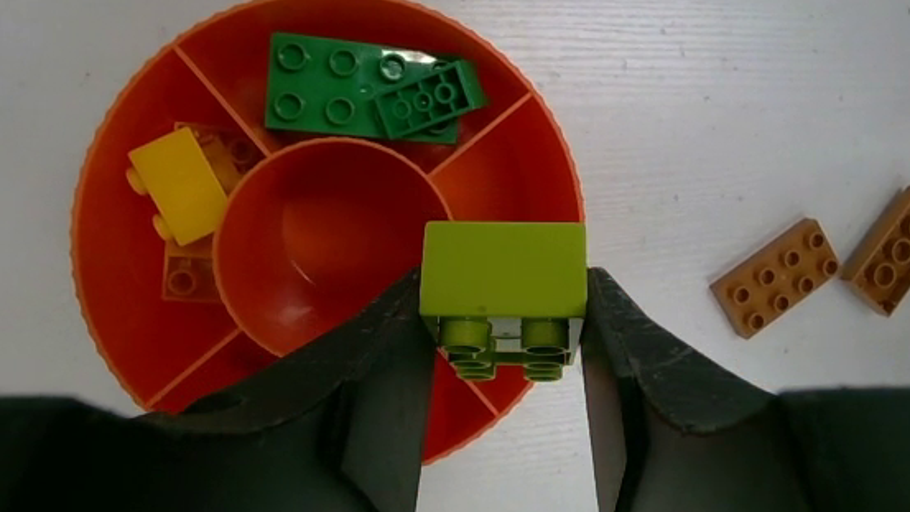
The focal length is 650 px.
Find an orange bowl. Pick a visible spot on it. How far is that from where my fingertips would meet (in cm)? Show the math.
Where the fingertips would meet: at (505, 280), depth ≈ 14.9 cm
Orange bowl: at (257, 246), depth ≈ 19.6 cm
Ahead = object depth - fingertip depth = 19.6 - 14.9 = 4.7 cm
Right of the fingertips ≈ -7.8 cm
Down from the fingertips ≈ -0.5 cm
Straight-line distance = √(ahead² + right² + down²) = √(4.7² + (-7.8)² + (-0.5)²) = 9.1 cm
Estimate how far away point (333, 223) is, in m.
0.26
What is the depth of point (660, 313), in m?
0.32
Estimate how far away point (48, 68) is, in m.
0.25
